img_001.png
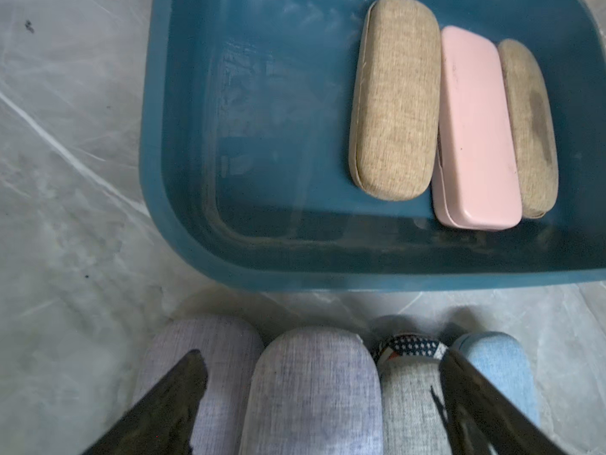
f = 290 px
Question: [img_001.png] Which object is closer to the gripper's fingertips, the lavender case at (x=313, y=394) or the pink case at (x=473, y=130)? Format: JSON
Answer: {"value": "lavender case"}

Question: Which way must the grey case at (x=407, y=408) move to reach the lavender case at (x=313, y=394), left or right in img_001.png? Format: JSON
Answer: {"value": "left"}

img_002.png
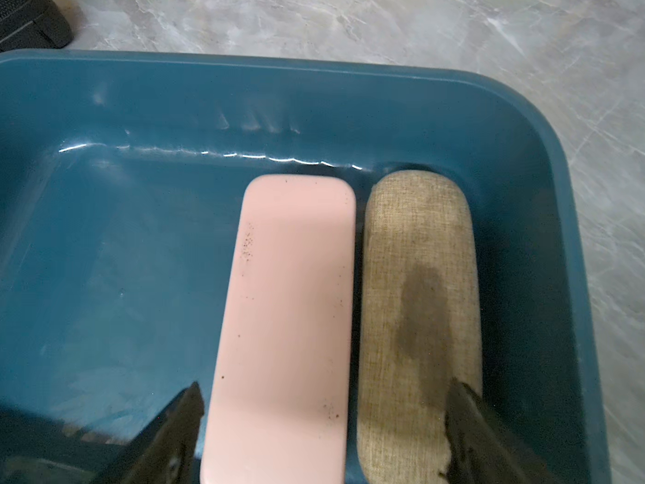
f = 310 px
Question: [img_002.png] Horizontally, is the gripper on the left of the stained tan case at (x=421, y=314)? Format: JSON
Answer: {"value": true}

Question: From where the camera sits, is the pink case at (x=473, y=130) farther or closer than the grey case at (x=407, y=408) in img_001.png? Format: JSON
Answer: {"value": "farther"}

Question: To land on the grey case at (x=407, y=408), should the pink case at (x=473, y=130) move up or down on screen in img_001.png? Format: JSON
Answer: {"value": "down"}

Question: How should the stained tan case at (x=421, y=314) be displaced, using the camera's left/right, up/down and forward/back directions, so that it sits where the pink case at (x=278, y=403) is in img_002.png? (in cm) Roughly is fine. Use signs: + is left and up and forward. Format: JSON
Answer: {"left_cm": 7, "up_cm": -4, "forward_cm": 0}

